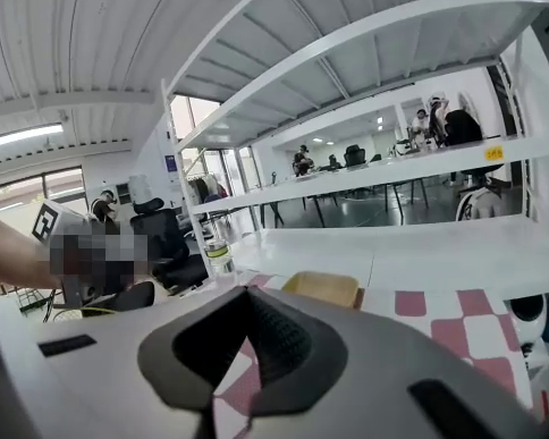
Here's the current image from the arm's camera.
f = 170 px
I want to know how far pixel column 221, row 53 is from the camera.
Roughly 0.69 m
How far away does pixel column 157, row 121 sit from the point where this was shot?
Roughly 2.25 m
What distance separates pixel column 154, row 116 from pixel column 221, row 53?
Roughly 2.36 m
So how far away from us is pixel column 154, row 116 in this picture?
Roughly 2.13 m
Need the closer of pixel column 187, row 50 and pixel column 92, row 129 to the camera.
Pixel column 187, row 50
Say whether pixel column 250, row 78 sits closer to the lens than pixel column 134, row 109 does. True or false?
True
